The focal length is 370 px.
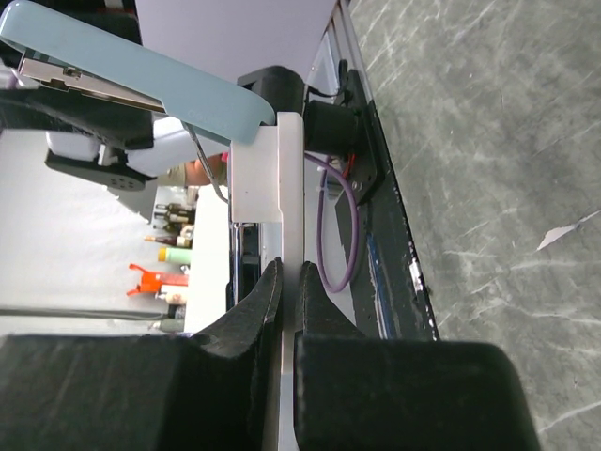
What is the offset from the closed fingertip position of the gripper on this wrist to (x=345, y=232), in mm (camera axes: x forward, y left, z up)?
(315, -53, 7)

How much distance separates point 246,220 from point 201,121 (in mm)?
40

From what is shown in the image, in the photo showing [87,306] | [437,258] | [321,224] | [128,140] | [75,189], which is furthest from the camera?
[75,189]

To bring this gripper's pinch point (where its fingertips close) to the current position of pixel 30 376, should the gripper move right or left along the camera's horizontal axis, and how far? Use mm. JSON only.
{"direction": "left", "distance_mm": 19}

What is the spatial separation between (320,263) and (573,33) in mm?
378

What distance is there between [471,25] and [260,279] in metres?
0.289

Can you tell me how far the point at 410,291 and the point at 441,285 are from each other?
4.0 centimetres

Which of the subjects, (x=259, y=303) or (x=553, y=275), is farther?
(x=553, y=275)

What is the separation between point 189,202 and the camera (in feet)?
9.090

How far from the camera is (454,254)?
0.278m

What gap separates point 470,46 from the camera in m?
0.292

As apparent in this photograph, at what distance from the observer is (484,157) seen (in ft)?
0.860

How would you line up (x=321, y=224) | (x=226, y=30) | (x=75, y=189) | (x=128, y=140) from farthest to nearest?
1. (x=75, y=189)
2. (x=226, y=30)
3. (x=321, y=224)
4. (x=128, y=140)

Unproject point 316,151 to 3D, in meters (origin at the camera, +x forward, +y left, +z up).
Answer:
(0.454, -0.012, 0.088)

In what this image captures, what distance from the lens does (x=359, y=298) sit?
1.322 feet

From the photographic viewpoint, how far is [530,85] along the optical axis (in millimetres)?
232

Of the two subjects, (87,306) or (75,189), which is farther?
(75,189)

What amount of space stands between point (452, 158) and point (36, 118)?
0.282 m

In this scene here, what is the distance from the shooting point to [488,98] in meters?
0.265

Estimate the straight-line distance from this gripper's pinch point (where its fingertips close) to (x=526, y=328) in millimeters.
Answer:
153

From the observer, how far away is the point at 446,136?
30.5cm

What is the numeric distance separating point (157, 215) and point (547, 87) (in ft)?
9.060

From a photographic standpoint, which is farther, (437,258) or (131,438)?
(437,258)

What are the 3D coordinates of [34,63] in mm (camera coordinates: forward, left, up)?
(137, 102, 60)

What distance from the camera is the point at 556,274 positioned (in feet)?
0.656

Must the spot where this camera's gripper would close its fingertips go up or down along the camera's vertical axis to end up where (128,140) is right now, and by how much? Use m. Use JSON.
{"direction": "up", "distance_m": 0.060}

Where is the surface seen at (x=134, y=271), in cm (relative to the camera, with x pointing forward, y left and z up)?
(253.9, 119.1, -32.7)
